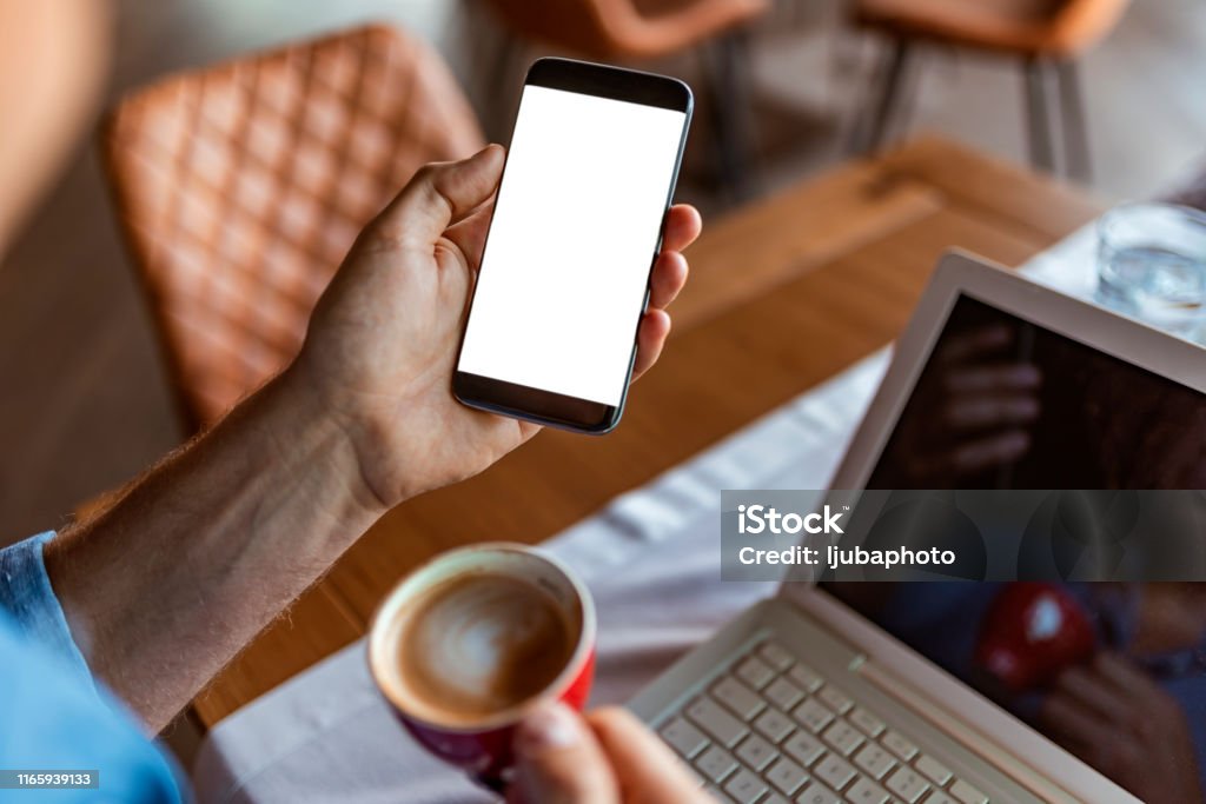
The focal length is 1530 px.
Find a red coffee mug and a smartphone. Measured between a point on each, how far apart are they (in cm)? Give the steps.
Red coffee mug: at (496, 725), depth ≈ 47.0 cm
Smartphone: at (571, 246), depth ≈ 62.7 cm
Difference across the image ≈ 16.5 cm
Depth difference = 62.7 - 47.0 = 15.7 cm
Distance = √(difference across the image² + depth difference²) = √(16.5² + 15.7²) = 22.8 cm
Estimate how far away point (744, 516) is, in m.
0.72
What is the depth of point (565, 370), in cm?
62.5
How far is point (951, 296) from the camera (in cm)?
60.0
